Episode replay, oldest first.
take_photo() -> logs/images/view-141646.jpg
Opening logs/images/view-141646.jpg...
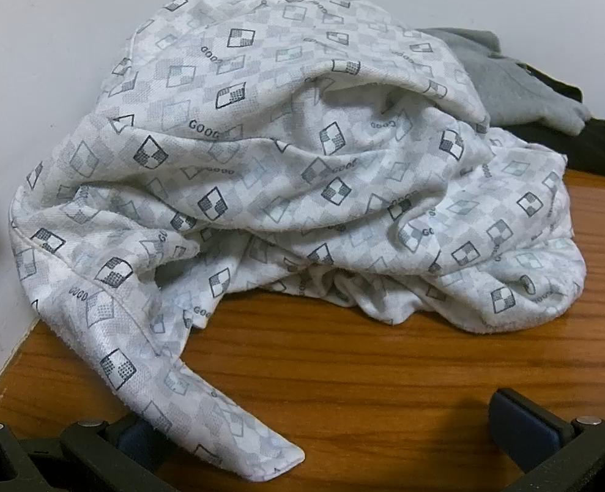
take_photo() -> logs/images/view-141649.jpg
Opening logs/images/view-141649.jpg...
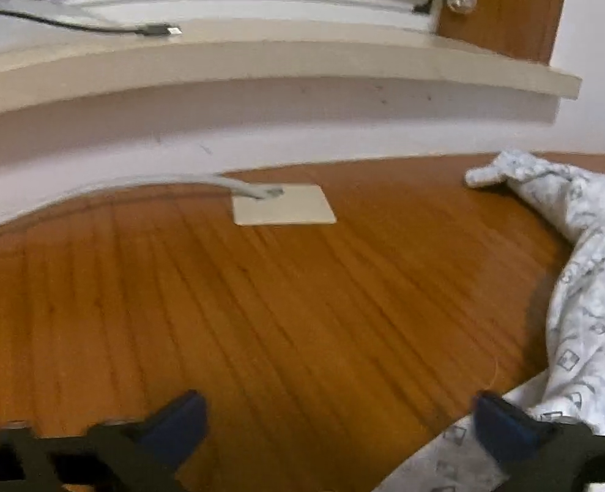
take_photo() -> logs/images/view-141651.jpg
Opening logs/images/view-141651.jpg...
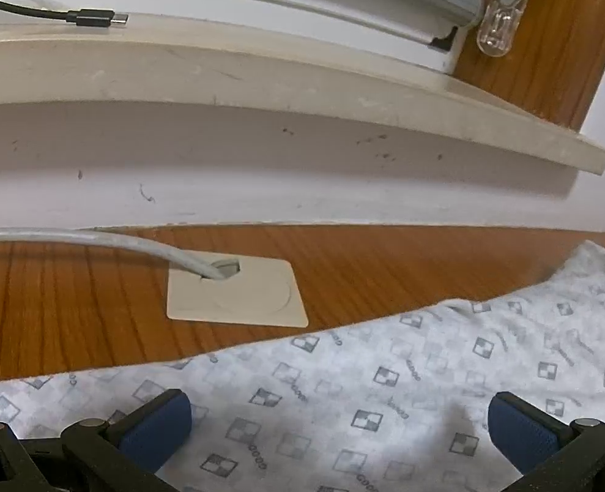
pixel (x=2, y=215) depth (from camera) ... 8.2 inches
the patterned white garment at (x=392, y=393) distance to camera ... 6.9 inches
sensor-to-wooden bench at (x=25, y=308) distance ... 7.0 inches
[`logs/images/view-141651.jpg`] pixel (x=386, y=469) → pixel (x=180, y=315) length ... 4.4 inches
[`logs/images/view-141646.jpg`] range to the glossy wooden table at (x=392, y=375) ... 6.8 inches
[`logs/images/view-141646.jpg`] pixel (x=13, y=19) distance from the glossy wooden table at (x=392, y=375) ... 9.3 inches
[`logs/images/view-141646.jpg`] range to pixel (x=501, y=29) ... 24.4 inches
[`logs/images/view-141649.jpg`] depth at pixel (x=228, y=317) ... 8.7 inches
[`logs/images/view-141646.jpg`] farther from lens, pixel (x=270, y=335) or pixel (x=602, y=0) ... Pixel (x=602, y=0)
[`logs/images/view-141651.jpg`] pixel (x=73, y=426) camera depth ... 3.6 inches
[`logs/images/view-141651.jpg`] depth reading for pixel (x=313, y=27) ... 12.9 inches
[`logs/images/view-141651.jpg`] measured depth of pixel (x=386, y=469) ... 5.6 inches
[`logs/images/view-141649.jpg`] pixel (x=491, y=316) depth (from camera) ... 9.5 inches
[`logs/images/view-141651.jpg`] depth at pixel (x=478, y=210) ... 15.2 inches
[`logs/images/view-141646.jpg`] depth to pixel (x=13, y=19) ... 6.5 inches
